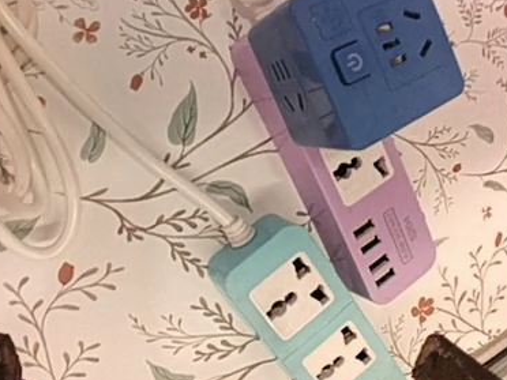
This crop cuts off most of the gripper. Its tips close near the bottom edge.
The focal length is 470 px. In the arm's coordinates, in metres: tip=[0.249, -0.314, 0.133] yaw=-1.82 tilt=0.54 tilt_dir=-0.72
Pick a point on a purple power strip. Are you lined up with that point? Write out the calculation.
Purple power strip: pixel (379, 245)
Where the gripper would land: (146, 247)
Offset right in the image ~ 0.114 m
Offset up in the image ~ -0.001 m
Image right, in the arm's axes = (cos(yaw), sin(yaw)) = (cos(-1.82), sin(-1.82)) = (-0.247, -0.969)
Image up, in the arm's axes = (-sin(yaw), cos(yaw)) = (0.969, -0.247)
Move = offset right * image right + offset up * image up = 0.114 * (-0.247, -0.969) + (-0.001) * (0.969, -0.247) = (-0.029, -0.110) m
New position = tip + move = (0.249, -0.314) + (-0.029, -0.110) = (0.220, -0.424) m
Distance to move = sqrt((-0.029)**2 + (-0.110)**2) = 0.114 m
Lined up (within 0.02 m)? 0.114 >= 0.02, so no
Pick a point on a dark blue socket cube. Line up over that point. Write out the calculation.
Dark blue socket cube: pixel (355, 55)
Where the gripper would land: (146, 247)
Offset right in the image ~ 0.060 m
Offset up in the image ~ 0.081 m
Image right, in the arm's axes = (cos(yaw), sin(yaw)) = (cos(-1.82), sin(-1.82)) = (-0.247, -0.969)
Image up, in the arm's axes = (-sin(yaw), cos(yaw)) = (0.969, -0.247)
Move = offset right * image right + offset up * image up = 0.060 * (-0.247, -0.969) + 0.081 * (0.969, -0.247) = (0.064, -0.078) m
New position = tip + move = (0.249, -0.314) + (0.064, -0.078) = (0.313, -0.392) m
Distance to move = sqrt(0.064**2 + (-0.078)**2) = 0.101 m
Lined up before moving (within 0.02 m)? 0.101 >= 0.02, so no
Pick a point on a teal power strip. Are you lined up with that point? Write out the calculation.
Teal power strip: pixel (280, 281)
Where the gripper would land: (146, 247)
Offset right in the image ~ 0.059 m
Offset up in the image ~ -0.013 m
Image right, in the arm's axes = (cos(yaw), sin(yaw)) = (cos(-1.82), sin(-1.82)) = (-0.247, -0.969)
Image up, in the arm's axes = (-sin(yaw), cos(yaw)) = (0.969, -0.247)
Move = offset right * image right + offset up * image up = 0.059 * (-0.247, -0.969) + (-0.013) * (0.969, -0.247) = (-0.027, -0.054) m
New position = tip + move = (0.249, -0.314) + (-0.027, -0.054) = (0.222, -0.368) m
Distance to move = sqrt((-0.027)**2 + (-0.054)**2) = 0.060 m
Lined up (within 0.02 m)? 0.060 >= 0.02, so no
